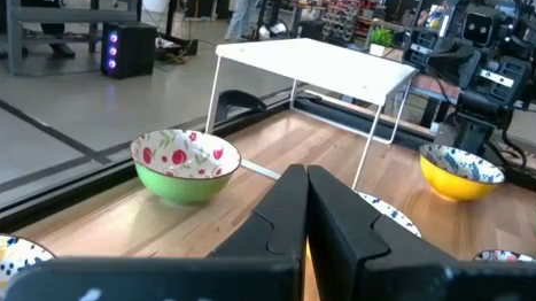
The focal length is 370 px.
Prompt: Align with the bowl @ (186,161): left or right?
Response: Left.

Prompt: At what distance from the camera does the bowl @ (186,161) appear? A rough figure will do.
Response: Around 456 mm.

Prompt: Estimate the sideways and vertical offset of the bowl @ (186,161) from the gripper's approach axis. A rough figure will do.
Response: 122 mm to the left, 147 mm down.

